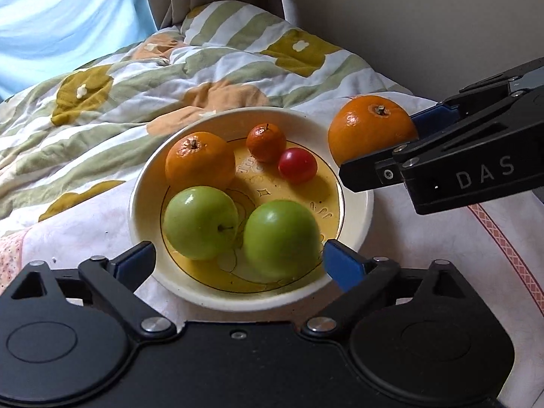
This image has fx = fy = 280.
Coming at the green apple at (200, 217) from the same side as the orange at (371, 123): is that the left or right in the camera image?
right
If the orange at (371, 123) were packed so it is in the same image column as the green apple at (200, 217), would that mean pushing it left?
yes
